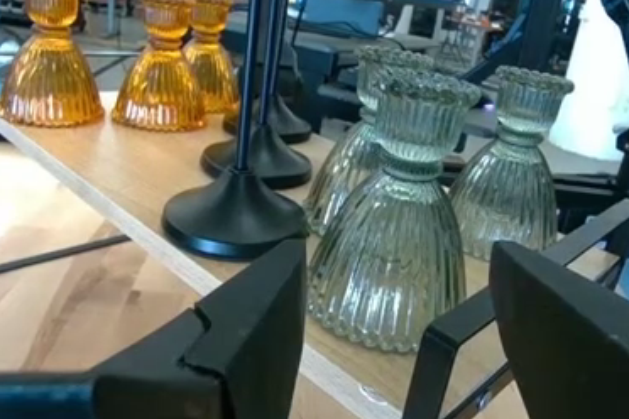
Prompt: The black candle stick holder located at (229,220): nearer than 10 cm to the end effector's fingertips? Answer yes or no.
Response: no

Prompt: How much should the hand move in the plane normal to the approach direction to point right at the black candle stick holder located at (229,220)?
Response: left 7.4 cm, down 6.7 cm

